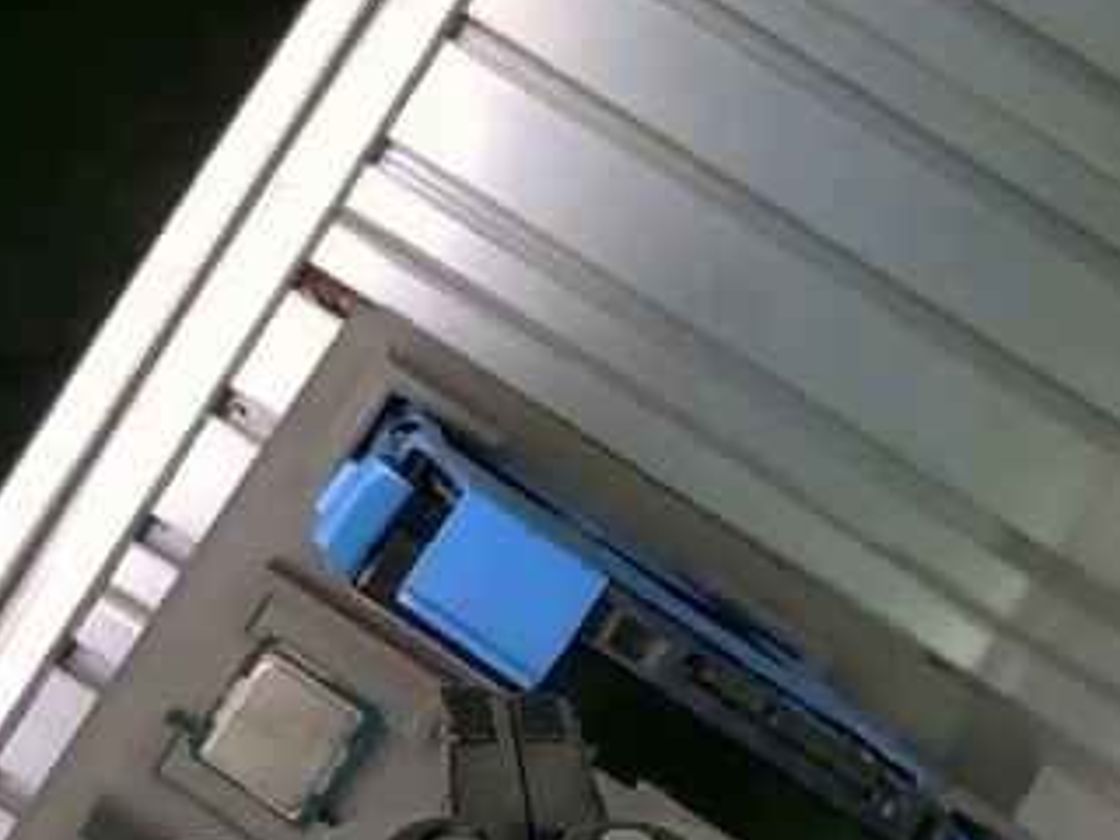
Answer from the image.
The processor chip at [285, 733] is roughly 3.6 cm across.
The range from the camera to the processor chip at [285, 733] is 34.9 cm.
